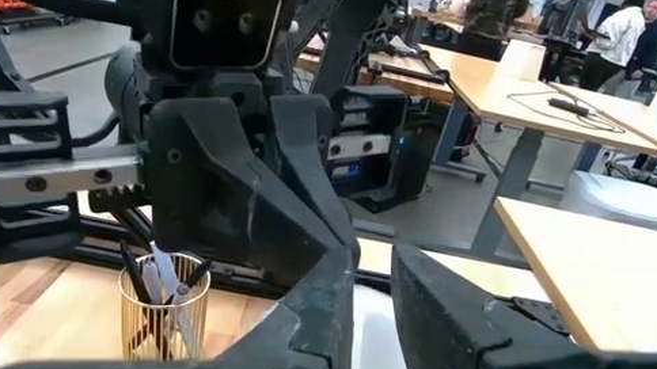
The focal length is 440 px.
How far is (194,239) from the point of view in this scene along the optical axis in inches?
6.47

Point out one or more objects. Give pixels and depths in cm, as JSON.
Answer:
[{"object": "bulb", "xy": [372, 361], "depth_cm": 47.0}]

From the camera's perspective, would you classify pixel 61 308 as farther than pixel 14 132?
Yes

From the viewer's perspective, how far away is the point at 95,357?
0.436 metres

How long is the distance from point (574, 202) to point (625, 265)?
99.8cm

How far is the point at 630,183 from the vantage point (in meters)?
1.810

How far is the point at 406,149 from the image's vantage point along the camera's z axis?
2.370 meters

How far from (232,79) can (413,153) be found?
7.596 ft

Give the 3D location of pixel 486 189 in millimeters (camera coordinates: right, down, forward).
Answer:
(1078, 33, 2997)

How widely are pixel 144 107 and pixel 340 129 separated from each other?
89 millimetres

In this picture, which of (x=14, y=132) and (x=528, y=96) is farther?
(x=528, y=96)

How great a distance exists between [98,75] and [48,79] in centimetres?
36.7

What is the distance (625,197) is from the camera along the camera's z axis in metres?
1.634

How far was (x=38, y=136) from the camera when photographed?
151 millimetres

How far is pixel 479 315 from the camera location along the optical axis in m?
0.068

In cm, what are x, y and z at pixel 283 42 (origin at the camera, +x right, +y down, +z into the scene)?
(-2.0, -6.3, 19.7)

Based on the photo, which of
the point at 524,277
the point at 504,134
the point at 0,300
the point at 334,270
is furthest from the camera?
the point at 504,134

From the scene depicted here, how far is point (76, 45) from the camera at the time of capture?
12.487ft
